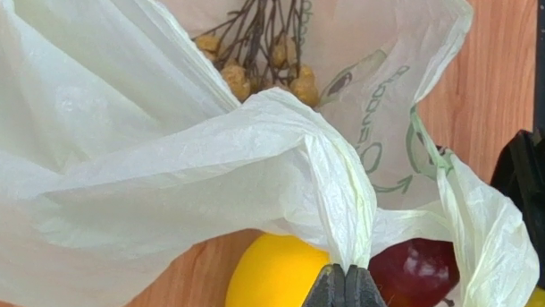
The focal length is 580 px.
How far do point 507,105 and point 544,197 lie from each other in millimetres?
209

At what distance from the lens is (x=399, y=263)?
33.9cm

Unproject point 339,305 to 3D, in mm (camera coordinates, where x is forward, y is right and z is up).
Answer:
(117, 14, -31)

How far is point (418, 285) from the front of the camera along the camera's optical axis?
33.8 cm

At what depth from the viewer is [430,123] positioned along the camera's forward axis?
46.3cm

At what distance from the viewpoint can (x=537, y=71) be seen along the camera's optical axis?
516 millimetres

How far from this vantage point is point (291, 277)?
1.085ft

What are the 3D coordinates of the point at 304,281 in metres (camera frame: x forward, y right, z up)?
(0.330, 0.019, -0.074)

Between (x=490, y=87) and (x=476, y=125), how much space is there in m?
0.04

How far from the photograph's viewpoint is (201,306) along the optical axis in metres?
0.38

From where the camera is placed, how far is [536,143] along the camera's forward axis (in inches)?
12.34

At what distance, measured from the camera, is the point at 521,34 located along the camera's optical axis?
50.9cm

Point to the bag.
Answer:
[78, 139]
